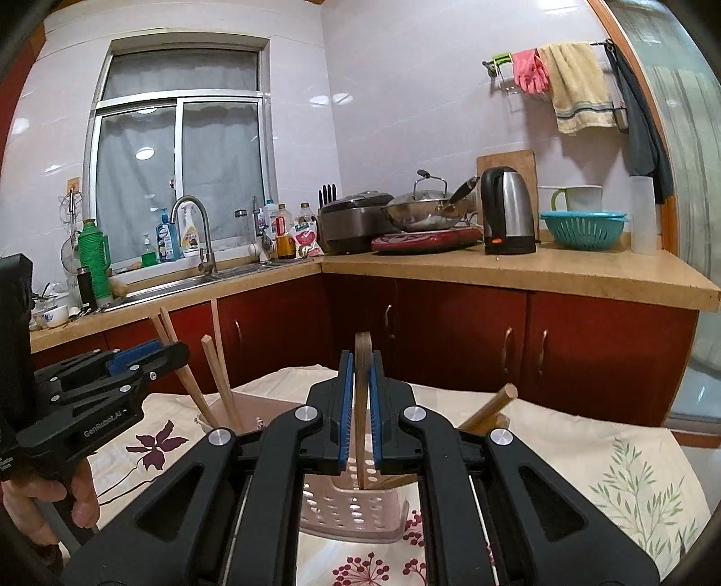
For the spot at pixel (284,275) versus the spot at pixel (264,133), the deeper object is the spot at pixel (264,133).
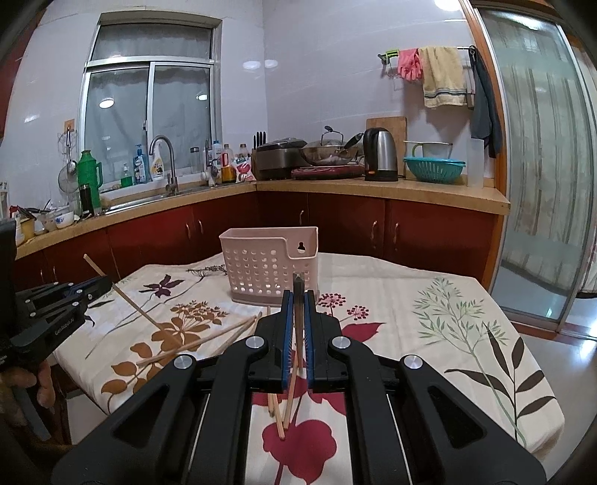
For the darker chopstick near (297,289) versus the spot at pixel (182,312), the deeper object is the spot at pixel (182,312).
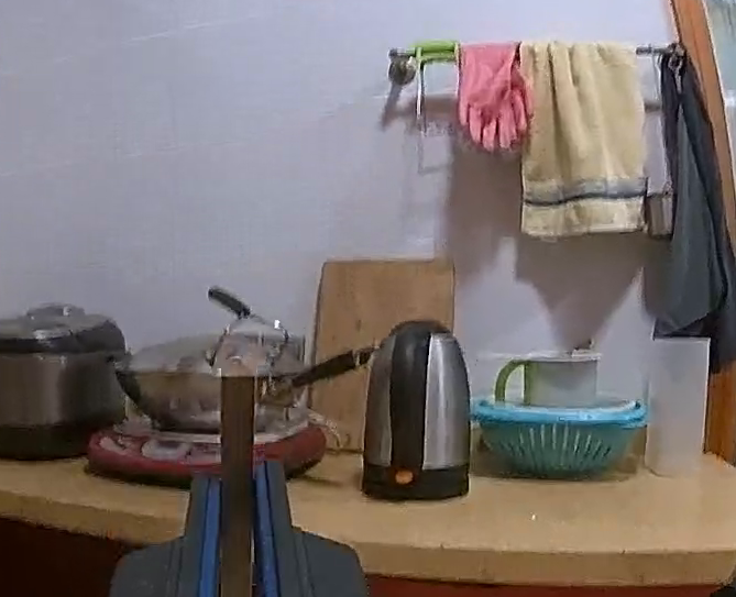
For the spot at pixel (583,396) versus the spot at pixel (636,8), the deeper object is the spot at pixel (636,8).
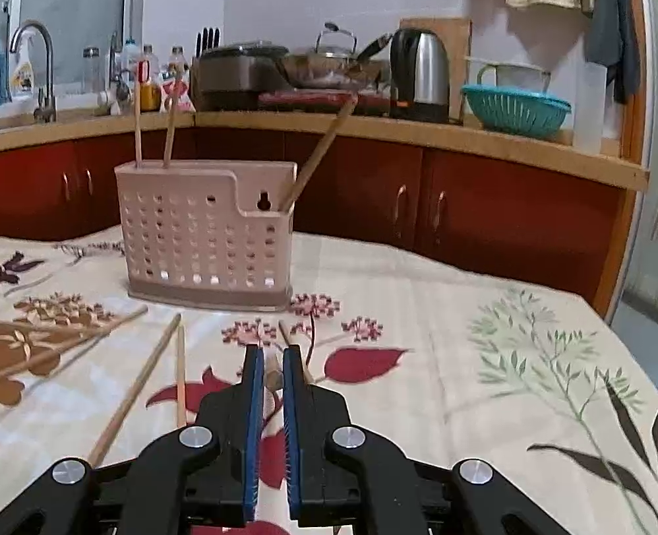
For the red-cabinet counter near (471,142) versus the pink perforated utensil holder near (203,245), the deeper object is the red-cabinet counter.
